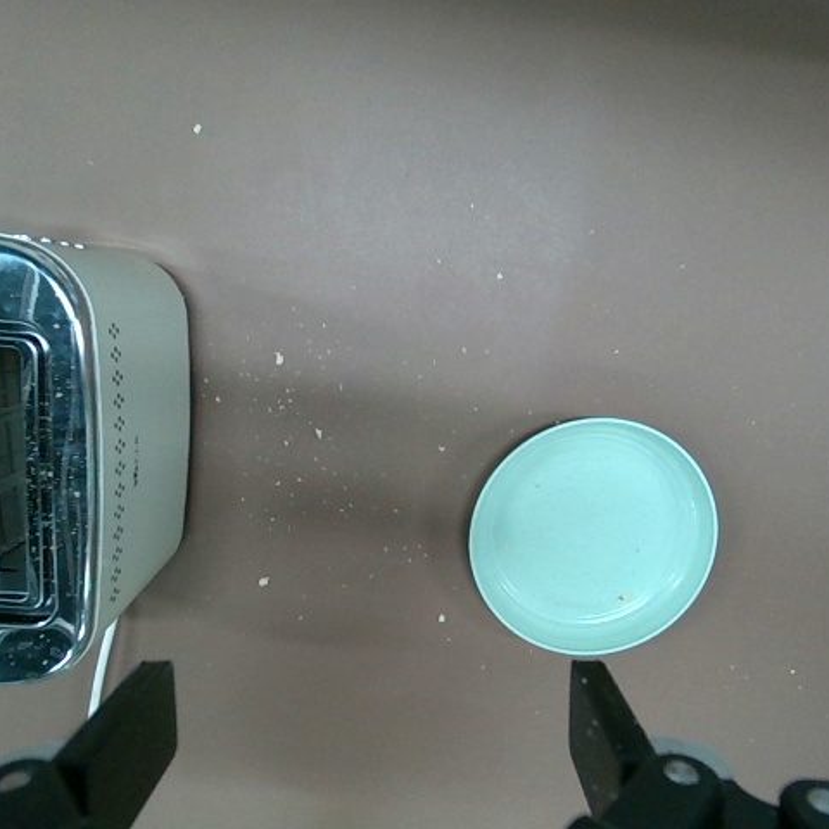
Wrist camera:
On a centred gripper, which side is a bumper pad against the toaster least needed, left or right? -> right
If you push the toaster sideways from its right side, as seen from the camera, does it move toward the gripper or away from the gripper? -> away from the gripper
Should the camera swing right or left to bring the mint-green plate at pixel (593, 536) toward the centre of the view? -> right
